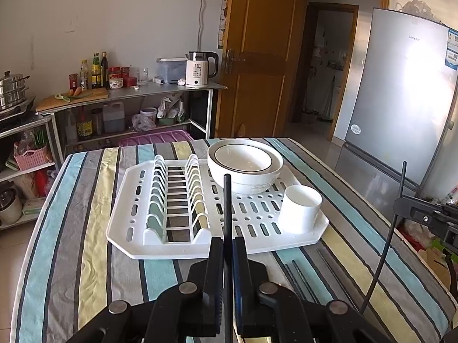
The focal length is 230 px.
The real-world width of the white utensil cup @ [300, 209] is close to 0.066 m.
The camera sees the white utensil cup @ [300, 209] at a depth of 0.353 m.
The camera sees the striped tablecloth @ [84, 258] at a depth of 0.290 m.
